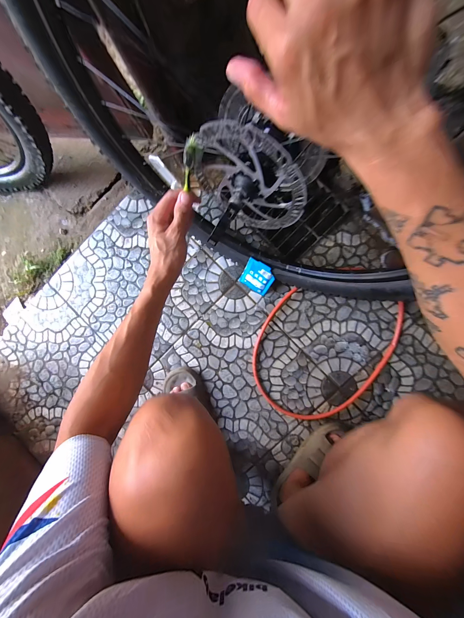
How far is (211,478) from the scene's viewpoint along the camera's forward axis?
9.22 inches

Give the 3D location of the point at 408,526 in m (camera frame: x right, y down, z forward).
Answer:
(0.199, 0.245, 0.262)

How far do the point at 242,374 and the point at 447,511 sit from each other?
463 mm

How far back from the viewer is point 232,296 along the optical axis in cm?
66.5

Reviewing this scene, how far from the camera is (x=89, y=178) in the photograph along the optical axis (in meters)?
0.727

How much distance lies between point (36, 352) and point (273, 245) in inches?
31.57

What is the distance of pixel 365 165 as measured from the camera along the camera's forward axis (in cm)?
18.6

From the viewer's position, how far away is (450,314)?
19.4cm

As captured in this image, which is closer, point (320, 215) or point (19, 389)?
point (320, 215)

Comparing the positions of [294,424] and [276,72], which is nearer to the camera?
[276,72]

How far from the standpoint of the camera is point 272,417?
0.653 m

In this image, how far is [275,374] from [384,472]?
36.7cm

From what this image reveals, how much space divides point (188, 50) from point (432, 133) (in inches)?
18.87

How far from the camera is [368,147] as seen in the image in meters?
0.175

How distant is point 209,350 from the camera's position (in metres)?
0.673

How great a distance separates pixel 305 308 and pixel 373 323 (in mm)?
184

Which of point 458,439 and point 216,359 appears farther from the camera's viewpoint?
point 216,359

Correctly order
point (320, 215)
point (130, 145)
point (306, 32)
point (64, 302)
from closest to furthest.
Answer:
point (306, 32), point (130, 145), point (320, 215), point (64, 302)

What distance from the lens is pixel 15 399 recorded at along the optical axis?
73.3 centimetres

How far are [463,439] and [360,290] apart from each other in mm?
275

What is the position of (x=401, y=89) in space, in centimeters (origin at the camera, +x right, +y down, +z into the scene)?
(11.5, -14.9, 15.8)

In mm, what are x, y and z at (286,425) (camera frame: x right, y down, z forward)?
(151, 326, 648)

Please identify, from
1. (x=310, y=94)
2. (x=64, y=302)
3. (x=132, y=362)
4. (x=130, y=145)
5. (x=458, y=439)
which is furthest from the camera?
(x=64, y=302)
